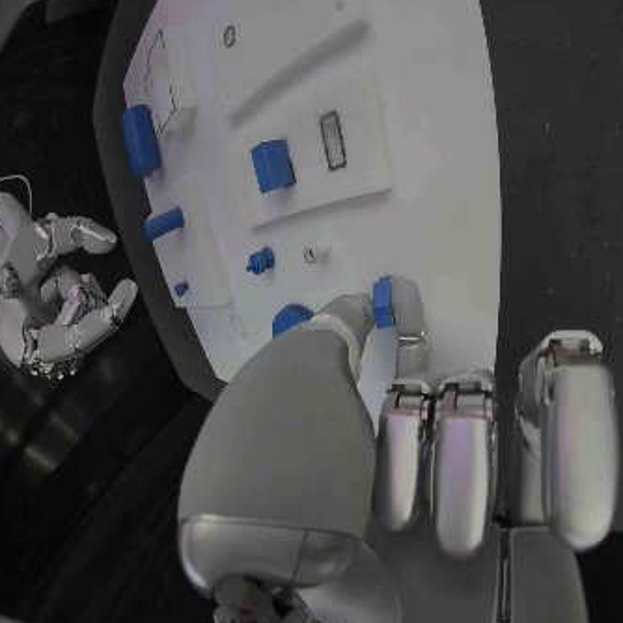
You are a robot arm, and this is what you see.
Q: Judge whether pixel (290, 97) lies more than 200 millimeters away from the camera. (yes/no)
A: no
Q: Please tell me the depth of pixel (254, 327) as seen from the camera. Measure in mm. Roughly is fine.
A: 246 millimeters, roughly.
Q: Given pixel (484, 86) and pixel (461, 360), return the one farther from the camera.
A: Pixel (461, 360), by depth.
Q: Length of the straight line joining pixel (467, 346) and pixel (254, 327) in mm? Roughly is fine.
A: About 188 millimeters apart.
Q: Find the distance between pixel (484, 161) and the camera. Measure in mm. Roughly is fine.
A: Depth: 83 millimeters.
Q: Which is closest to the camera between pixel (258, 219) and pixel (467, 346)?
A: Pretty sure it's pixel (467, 346).
